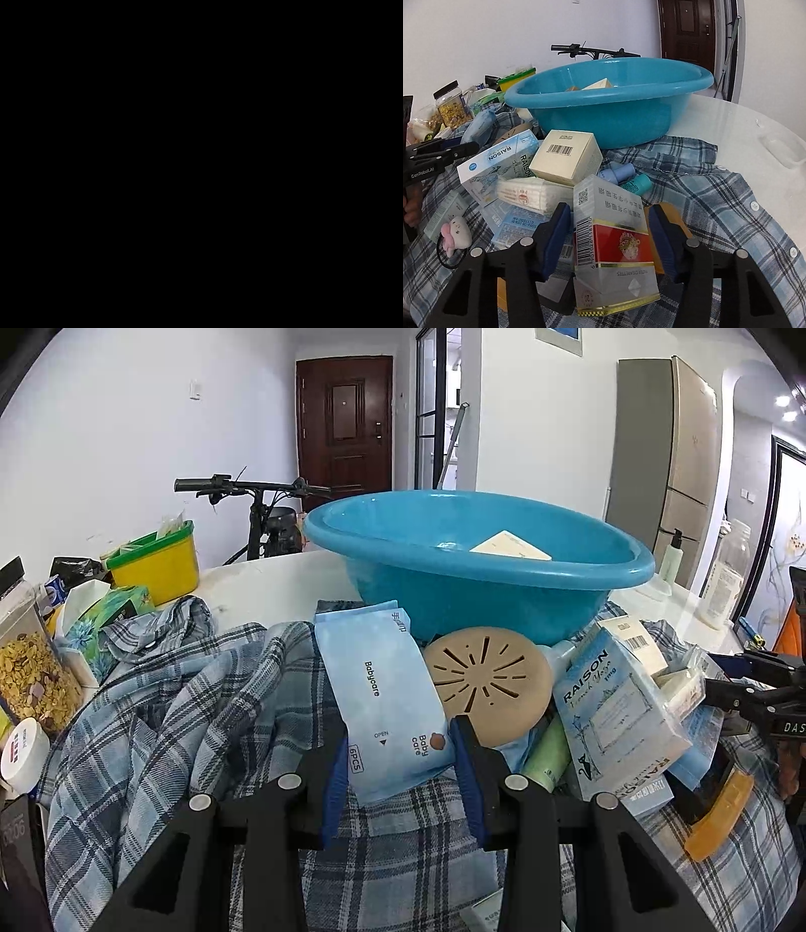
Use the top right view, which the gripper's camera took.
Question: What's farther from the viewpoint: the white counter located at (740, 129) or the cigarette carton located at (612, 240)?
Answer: the white counter

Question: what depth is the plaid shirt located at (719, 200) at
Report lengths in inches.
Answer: 6.3 inches

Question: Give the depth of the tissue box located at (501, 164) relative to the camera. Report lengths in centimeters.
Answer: 15.3 centimeters

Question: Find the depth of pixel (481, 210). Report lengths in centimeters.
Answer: 16.7 centimeters

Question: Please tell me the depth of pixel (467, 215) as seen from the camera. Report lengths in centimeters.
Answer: 17.8 centimeters

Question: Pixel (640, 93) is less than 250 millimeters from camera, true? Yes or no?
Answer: yes

